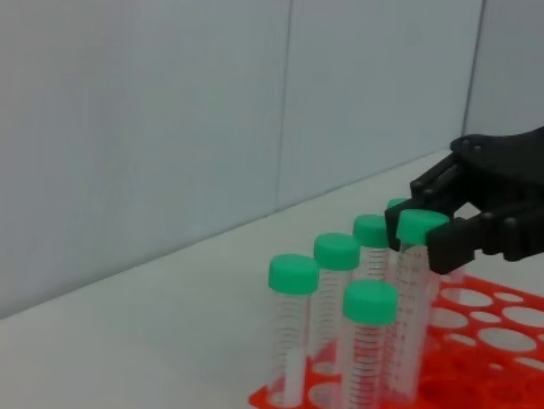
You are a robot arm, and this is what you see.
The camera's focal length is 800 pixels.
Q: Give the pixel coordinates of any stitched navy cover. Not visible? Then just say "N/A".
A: N/A
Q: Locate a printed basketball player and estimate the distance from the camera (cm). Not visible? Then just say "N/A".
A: N/A
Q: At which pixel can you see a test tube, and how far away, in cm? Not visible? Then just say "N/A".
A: (x=411, y=303), 35.3 centimeters
